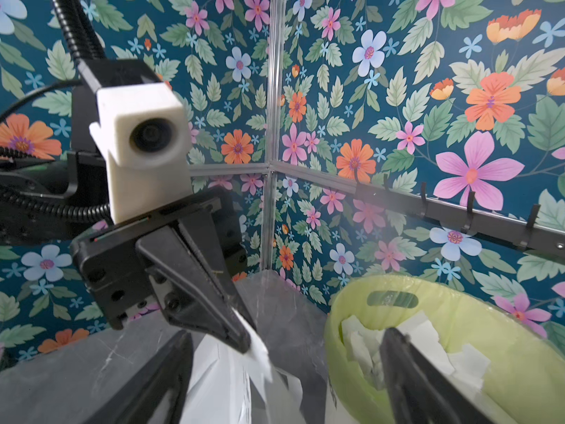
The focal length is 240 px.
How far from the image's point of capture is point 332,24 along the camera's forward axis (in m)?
0.604

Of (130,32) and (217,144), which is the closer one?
(130,32)

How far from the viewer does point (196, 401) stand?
359 mm

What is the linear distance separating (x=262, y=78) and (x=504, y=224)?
0.728 meters

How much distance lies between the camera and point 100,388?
0.510 metres

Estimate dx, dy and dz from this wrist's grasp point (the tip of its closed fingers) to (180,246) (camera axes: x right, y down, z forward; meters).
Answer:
(-0.057, -0.031, 0.036)

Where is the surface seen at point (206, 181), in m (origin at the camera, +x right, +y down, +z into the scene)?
(-0.248, -0.094, 0.771)

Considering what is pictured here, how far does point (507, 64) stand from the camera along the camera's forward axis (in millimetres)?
371

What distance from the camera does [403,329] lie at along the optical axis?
1.361 feet

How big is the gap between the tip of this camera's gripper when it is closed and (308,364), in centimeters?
59.7

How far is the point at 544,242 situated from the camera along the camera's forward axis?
1.136ft

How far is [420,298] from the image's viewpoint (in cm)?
40.7

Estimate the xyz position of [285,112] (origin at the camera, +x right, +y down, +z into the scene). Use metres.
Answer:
(0.012, -0.314, 0.794)

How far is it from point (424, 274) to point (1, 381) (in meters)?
0.936

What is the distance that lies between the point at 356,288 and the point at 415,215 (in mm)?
238

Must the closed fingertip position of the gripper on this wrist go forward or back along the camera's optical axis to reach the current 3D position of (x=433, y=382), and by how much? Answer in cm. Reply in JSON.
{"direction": "back", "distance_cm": 3.2}

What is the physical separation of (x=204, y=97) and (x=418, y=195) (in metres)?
0.617

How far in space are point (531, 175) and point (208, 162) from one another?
0.738 meters

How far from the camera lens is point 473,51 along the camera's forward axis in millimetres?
401

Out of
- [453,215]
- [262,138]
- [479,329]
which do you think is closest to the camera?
[479,329]

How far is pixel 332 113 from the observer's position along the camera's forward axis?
2.123 feet

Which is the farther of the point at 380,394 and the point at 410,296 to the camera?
the point at 410,296

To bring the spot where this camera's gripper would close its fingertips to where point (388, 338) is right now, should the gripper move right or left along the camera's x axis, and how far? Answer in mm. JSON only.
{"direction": "right", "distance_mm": 37}

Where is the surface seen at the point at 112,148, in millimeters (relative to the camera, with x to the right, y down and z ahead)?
(-74, -26, 102)

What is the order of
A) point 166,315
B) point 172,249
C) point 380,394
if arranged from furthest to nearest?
point 380,394 → point 166,315 → point 172,249

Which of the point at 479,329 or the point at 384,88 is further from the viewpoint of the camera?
the point at 384,88

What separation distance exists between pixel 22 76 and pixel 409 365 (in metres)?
0.743
